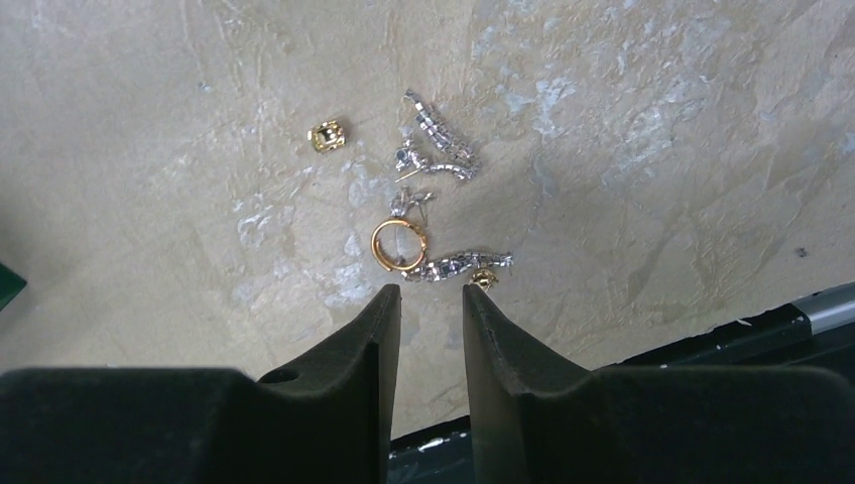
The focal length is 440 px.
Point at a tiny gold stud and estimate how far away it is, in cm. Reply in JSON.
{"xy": [328, 136], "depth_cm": 15.3}
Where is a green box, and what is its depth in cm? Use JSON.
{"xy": [13, 282], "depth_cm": 18.0}
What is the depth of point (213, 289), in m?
0.184
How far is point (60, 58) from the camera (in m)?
0.145
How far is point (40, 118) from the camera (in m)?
0.154
